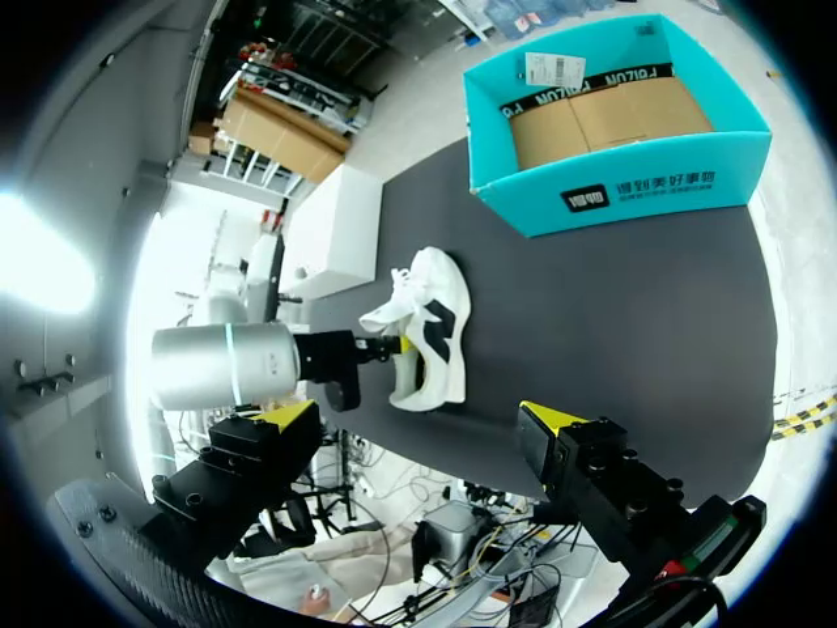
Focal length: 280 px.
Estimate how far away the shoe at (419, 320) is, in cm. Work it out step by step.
Actual span: about 24.2 cm
Opposite edges: (401, 271), (451, 402)
Span in the image = sqrt((451 - 401)^2 + (402 - 271)^2) = 140 px
Depth = focal length * actual span / span in the image = 280 * 24.2 / 140 = 48.4 cm
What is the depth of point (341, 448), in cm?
190.7
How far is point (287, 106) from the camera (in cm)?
236.5
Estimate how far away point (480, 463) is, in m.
0.404
